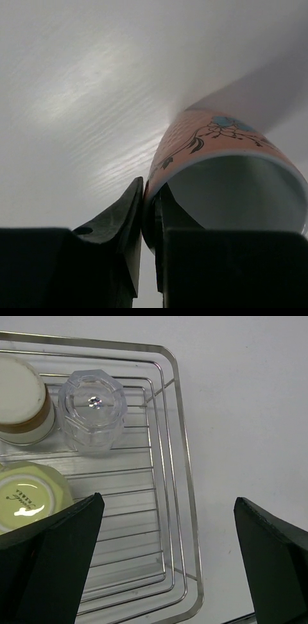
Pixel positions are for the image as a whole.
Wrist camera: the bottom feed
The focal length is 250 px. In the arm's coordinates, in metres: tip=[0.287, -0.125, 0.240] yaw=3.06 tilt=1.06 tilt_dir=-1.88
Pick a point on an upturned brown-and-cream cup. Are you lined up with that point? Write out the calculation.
Upturned brown-and-cream cup: at (12, 400)
Where the gripper would land if it went straight down: (114, 503)
Gap right in the image ≈ -0.111 m
Gap up in the image ≈ 0.090 m
Image right, in the arm's axes = (cos(yaw), sin(yaw)) = (cos(3.06), sin(3.06)) = (-0.997, 0.082)
Image up, in the arm's axes = (-sin(yaw), cos(yaw)) = (-0.082, -0.997)
Move = gap right * image right + gap up * image up = -0.111 * (-0.997, 0.082) + 0.090 * (-0.082, -0.997) = (0.103, -0.099) m
New position = tip + move = (0.287, -0.125) + (0.103, -0.099) = (0.390, -0.224) m
Length of the move = sqrt(0.103^2 + (-0.099)^2) = 0.143 m
Lined up (within 0.02 m)? 0.143 >= 0.02, so no
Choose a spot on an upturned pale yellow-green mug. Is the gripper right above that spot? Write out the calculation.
Upturned pale yellow-green mug: at (18, 499)
Where the gripper would land if it went straight down: (114, 503)
Gap right in the image ≈ -0.094 m
Gap up in the image ≈ 0.001 m
Image right, in the arm's axes = (cos(yaw), sin(yaw)) = (cos(3.06), sin(3.06)) = (-0.997, 0.082)
Image up, in the arm's axes = (-sin(yaw), cos(yaw)) = (-0.082, -0.997)
Move = gap right * image right + gap up * image up = -0.094 * (-0.997, 0.082) + 0.001 * (-0.082, -0.997) = (0.094, -0.009) m
New position = tip + move = (0.287, -0.125) + (0.094, -0.009) = (0.381, -0.134) m
Length of the move = sqrt(0.094^2 + (-0.009)^2) = 0.094 m
Lined up (within 0.02 m)? 0.094 >= 0.02, so no
